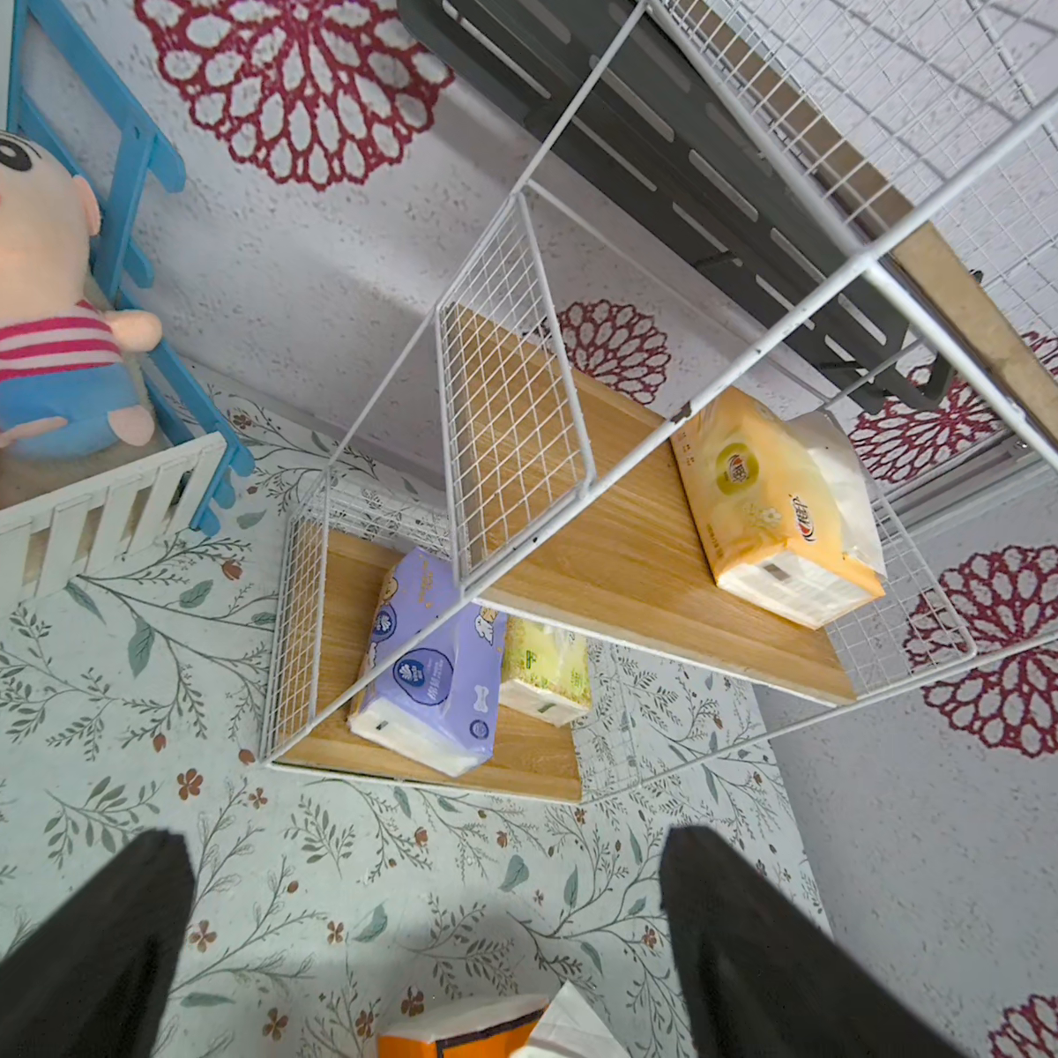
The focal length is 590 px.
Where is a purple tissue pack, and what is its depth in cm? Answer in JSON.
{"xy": [426, 711], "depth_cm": 41.7}
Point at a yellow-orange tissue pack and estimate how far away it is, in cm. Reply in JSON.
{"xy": [773, 479], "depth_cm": 34.4}
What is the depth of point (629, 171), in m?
0.352
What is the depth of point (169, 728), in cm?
38.1
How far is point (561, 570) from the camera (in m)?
0.277
